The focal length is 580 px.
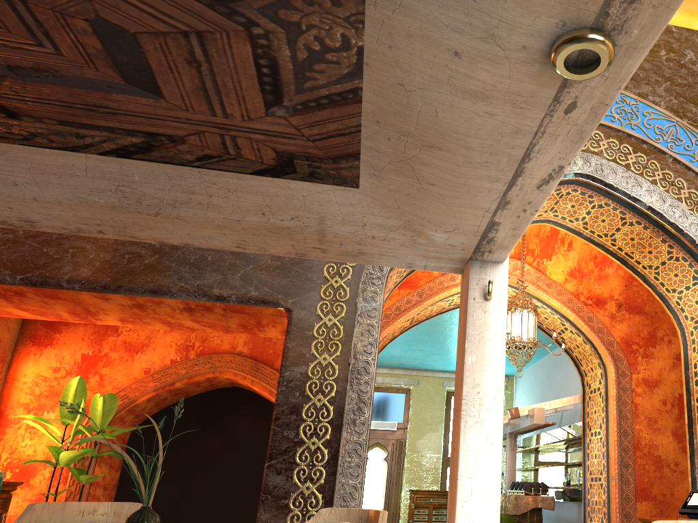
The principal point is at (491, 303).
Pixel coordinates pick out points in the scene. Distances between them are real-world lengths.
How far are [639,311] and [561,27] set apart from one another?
26.6ft

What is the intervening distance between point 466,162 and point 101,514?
2825mm

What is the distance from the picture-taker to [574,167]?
587cm

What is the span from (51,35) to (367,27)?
974mm

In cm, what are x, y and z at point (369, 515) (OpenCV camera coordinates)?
(-64, 117, 319)

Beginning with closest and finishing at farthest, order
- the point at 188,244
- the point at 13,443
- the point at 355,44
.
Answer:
the point at 355,44
the point at 188,244
the point at 13,443

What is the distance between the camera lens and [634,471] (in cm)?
851

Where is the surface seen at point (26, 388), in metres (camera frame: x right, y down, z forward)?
(-5.67, 1.05, 7.13)

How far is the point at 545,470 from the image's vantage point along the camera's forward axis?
12955 millimetres

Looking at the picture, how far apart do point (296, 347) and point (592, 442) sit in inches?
228

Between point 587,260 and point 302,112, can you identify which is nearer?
point 302,112

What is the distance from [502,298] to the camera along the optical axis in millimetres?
3095

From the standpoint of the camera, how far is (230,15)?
1.66 m

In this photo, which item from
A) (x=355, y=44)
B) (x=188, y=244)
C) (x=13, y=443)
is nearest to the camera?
(x=355, y=44)

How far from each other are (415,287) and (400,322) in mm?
591

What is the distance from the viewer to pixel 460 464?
2795 mm

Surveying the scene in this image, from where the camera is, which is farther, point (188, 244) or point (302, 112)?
point (188, 244)

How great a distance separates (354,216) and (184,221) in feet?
2.66

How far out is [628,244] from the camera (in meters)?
6.68

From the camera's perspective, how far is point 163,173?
8.21 ft

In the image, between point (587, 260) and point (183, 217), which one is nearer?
point (183, 217)

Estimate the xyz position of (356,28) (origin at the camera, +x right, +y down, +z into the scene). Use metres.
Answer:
(-0.40, -0.80, 1.70)

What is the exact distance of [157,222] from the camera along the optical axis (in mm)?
2772
